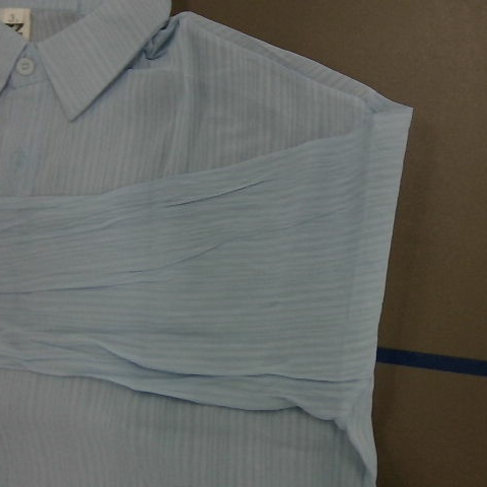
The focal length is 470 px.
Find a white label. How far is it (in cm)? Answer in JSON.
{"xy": [15, 17], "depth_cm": 34.2}
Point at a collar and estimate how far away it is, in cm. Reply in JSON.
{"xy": [85, 56], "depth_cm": 33.5}
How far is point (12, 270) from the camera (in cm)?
32.1
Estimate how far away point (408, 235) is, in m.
0.308
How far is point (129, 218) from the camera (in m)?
0.321
